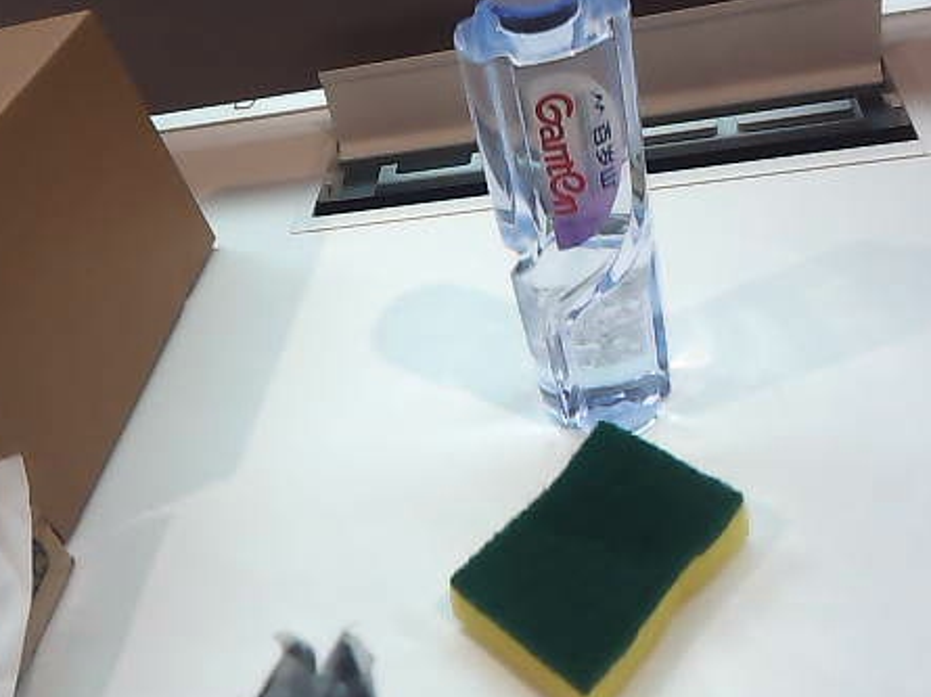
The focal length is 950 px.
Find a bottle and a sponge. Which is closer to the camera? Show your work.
Bottle: at (545, 45), depth ~ 31.9 cm
Sponge: at (578, 587), depth ~ 36.3 cm
Compare the depths: 31.9 < 36.3
Closer to the camera: bottle
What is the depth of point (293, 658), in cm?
40.1
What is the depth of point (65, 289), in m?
0.486
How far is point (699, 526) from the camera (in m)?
0.370
